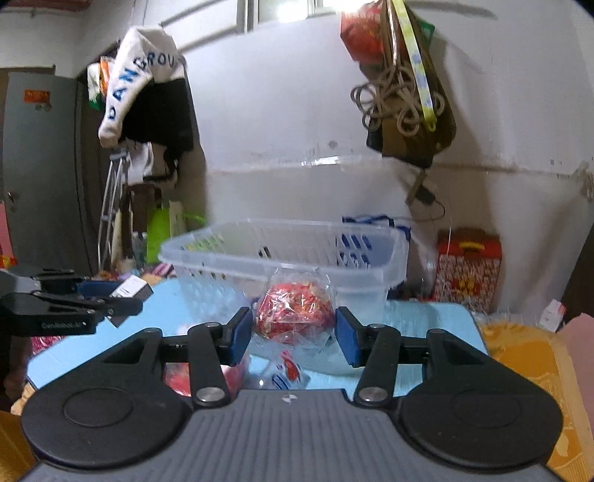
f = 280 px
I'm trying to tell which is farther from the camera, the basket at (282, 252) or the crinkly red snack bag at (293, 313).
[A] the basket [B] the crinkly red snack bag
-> [A] the basket
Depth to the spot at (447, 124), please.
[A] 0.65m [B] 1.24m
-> [A] 0.65m
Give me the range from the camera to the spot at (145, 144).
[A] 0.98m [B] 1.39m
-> [B] 1.39m
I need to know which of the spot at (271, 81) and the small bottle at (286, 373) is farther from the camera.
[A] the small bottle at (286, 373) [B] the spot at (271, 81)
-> [B] the spot at (271, 81)
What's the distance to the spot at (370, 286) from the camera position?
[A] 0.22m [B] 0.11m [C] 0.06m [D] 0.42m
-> [A] 0.22m
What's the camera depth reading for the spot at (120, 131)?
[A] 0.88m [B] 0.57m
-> [A] 0.88m
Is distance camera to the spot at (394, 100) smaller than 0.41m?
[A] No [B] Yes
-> [A] No
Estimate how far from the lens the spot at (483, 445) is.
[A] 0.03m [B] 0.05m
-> [A] 0.03m
